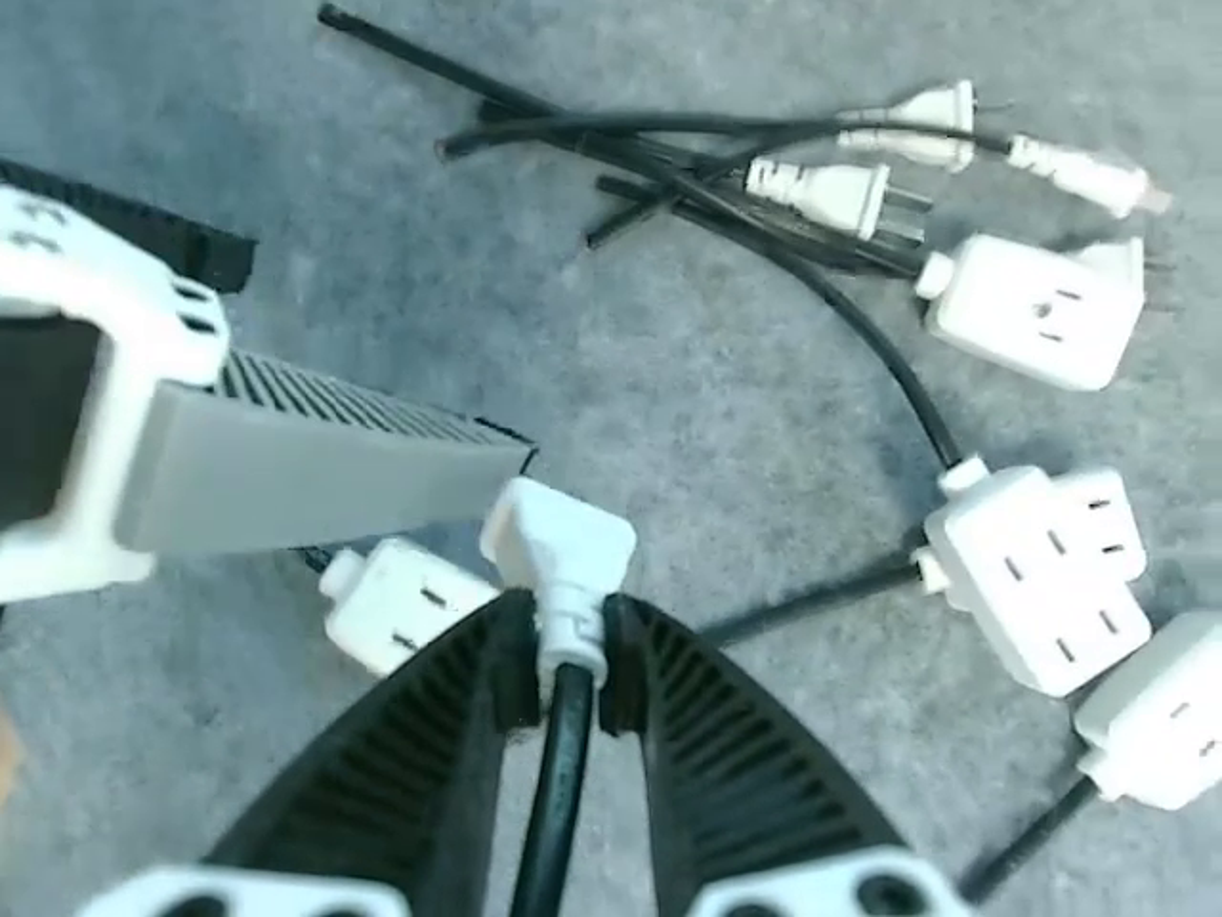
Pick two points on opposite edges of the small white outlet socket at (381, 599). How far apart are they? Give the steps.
Real size ~ 3.0 cm
Opposite edges: (329, 637), (440, 558)
Apparent size = sqrt((440 - 329)**2 + (637 - 558)**2) = 136 px
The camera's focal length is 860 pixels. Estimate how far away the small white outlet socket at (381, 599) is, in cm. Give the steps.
Distance = focal length * real size / apparent size = 860 * 3.0 / 136 = 19.0 cm
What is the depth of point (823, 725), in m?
0.23
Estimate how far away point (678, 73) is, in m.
0.26
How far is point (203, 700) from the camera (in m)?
0.21
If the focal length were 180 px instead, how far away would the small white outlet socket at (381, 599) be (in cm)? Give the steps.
Distance = focal length * real size / apparent size = 180 * 3.0 / 136 = 4.0 cm
